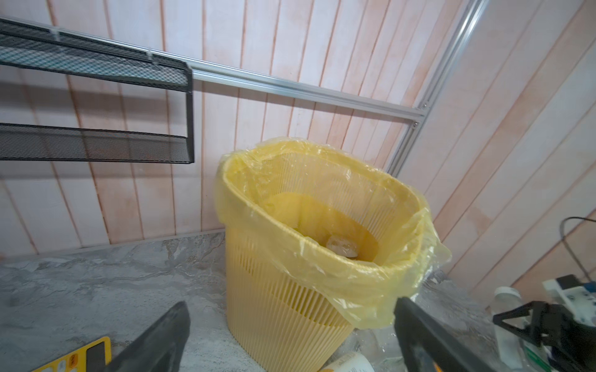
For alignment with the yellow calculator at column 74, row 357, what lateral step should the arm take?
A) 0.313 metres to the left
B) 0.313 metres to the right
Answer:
A
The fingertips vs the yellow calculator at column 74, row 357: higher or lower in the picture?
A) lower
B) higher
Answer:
B
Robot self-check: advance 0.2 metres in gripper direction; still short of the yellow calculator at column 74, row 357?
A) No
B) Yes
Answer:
A
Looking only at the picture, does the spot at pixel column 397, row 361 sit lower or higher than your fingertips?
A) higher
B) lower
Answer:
B
